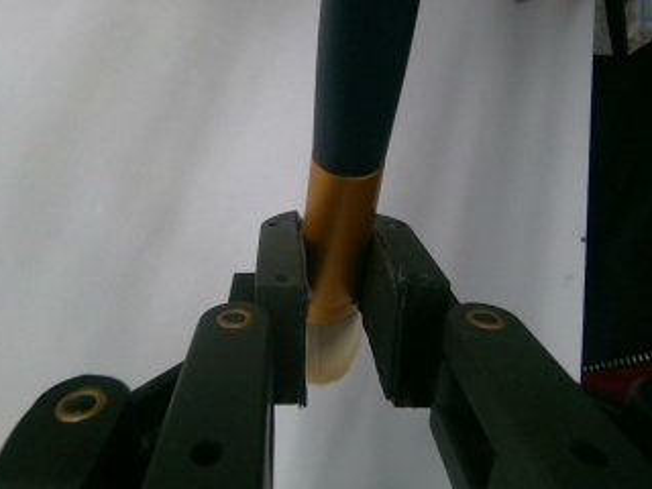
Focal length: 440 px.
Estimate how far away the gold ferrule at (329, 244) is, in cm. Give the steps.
Actual size ≈ 1.2 cm
Opposite edges: (307, 242), (366, 249)
Size in pixels = √((366 − 307)² + (249 − 242)²) = 59 px
Depth = focal length × actual size / size in pixels = 440 × 1.2 / 59 = 8.9 cm
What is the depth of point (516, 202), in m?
0.20
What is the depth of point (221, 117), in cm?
20.1
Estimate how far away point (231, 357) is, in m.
0.07
